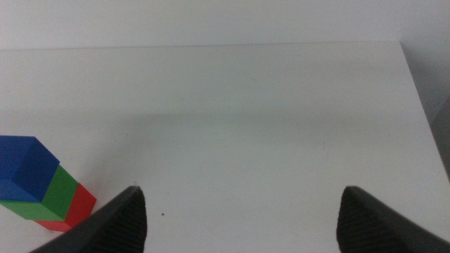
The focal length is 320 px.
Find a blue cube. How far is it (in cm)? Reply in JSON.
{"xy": [29, 162], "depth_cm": 31.2}
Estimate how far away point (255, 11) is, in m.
0.55
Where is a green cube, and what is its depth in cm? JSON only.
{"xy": [49, 210], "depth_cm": 33.5}
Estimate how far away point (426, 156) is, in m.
0.42
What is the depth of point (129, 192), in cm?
10.9
